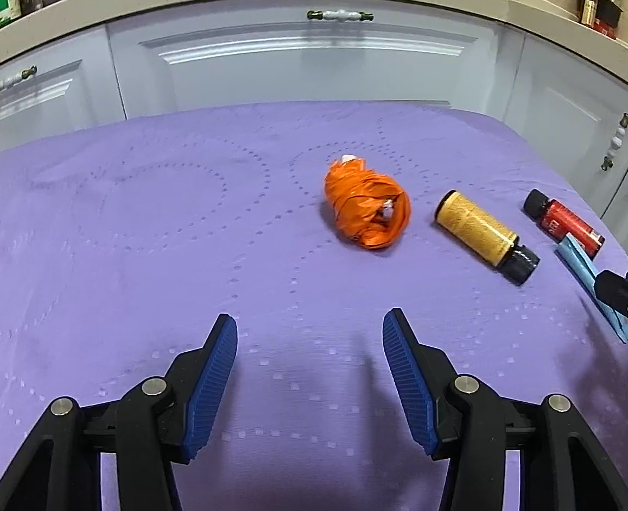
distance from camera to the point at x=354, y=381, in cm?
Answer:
14.0 cm
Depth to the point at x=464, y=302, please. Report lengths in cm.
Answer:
16.9 cm
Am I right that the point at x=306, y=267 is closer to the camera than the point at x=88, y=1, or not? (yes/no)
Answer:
Yes
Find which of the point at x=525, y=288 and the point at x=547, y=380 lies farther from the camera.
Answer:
The point at x=525, y=288
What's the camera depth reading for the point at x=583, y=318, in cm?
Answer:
15.6 cm
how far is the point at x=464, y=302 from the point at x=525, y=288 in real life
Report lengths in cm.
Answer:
4.6 cm
